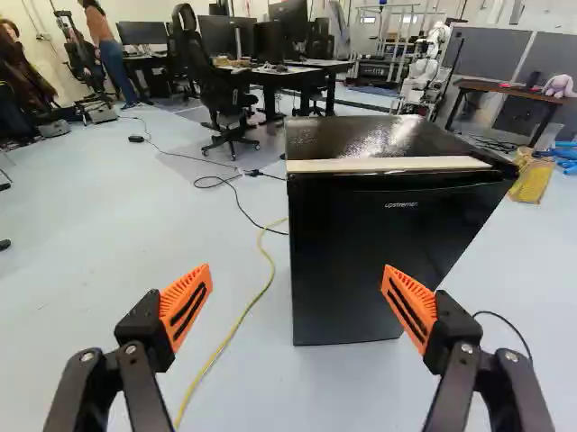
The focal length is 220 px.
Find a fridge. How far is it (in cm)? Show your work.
Location: (370, 257)
Endpoints: (288, 232), (484, 225)
Apparent size = √((484 - 288)² + (232 - 225)²) = 196 px
Actual size ≈ 45.2 cm
Distance from the camera = focal length × actual size / apparent size = 220 × 45.2 / 196 = 50.7 cm
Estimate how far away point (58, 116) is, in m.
3.40
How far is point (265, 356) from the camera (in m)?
0.87
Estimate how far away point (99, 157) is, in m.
2.42
